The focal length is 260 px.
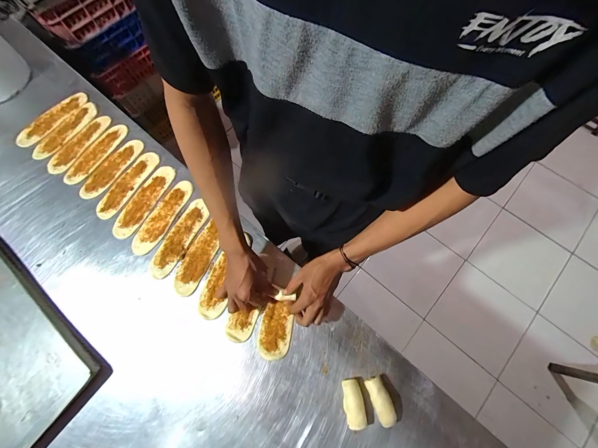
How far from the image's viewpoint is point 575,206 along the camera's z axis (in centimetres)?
149.4

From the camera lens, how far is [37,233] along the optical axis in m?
0.635

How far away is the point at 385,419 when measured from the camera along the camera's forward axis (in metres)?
0.478

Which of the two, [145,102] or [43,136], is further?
[145,102]

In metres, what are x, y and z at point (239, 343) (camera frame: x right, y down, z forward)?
(-0.128, 0.256, 0.550)

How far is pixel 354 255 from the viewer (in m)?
0.483

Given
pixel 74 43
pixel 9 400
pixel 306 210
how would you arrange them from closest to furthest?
1. pixel 306 210
2. pixel 9 400
3. pixel 74 43

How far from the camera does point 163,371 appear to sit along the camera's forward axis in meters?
0.533

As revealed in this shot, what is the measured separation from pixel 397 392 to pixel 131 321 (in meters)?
0.575

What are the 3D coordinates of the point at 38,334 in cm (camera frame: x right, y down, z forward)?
(-56.5, 23.9, 55.6)

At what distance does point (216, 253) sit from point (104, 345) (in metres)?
0.291

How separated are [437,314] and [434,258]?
292 mm

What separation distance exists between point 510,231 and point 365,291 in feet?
3.021

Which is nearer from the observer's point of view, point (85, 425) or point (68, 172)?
point (85, 425)

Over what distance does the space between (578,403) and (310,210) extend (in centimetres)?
168.8

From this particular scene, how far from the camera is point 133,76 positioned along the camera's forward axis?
1.284 m

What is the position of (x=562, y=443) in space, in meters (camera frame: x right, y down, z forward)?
(1.172, 0.977, 1.144)

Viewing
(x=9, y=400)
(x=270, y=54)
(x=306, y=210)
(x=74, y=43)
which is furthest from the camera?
(x=74, y=43)

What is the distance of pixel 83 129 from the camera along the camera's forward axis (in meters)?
0.724

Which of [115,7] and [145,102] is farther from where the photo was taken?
[145,102]

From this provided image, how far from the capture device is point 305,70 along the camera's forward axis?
0.810 ft

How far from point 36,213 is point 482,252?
188.6 centimetres

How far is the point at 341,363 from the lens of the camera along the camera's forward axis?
53.6 centimetres
